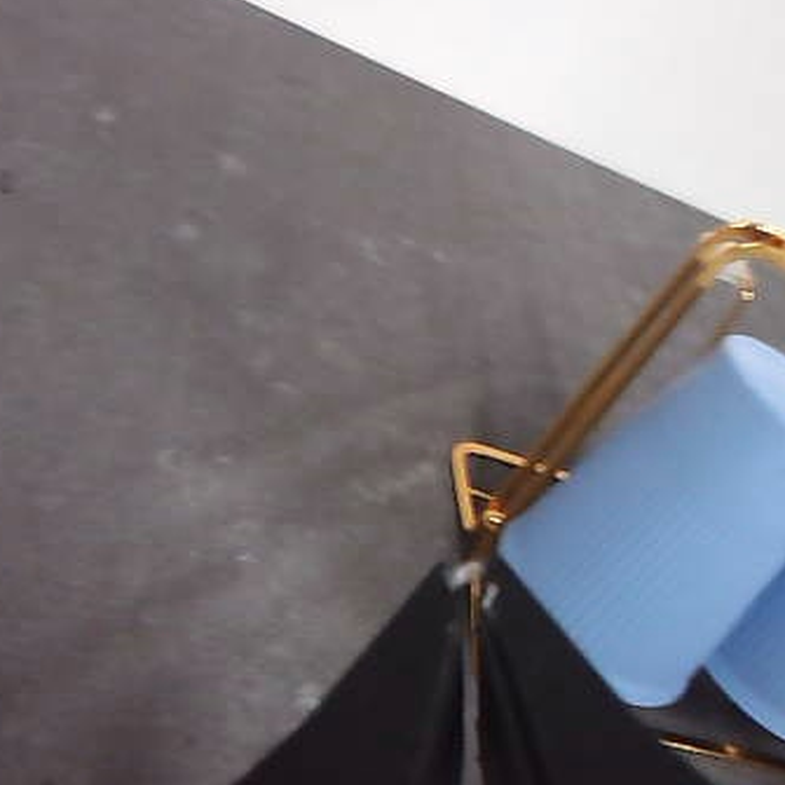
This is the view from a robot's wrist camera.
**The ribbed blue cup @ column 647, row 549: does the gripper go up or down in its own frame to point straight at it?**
down

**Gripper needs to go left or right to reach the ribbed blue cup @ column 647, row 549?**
right

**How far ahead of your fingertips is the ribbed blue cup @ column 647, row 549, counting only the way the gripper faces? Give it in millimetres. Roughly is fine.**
188 mm

